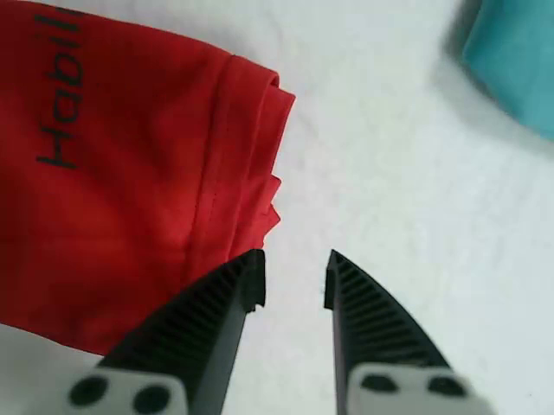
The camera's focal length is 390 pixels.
What's the depth of pixel (133, 303) in this frame?
=> 15 centimetres
Report the depth value at pixel (27, 280).
=> 15 centimetres
camera to pixel (282, 156) longer than camera to pixel (80, 57)? Reply YES or NO.
=> YES
Pixel (406, 246) or pixel (534, 100), farther from camera?
=> pixel (406, 246)
Tell me the distance from the viewpoint to pixel (432, 99).
=> 17 centimetres
Can you estimate how far pixel (406, 246) is from pixel (80, 57)?
=> 16 centimetres
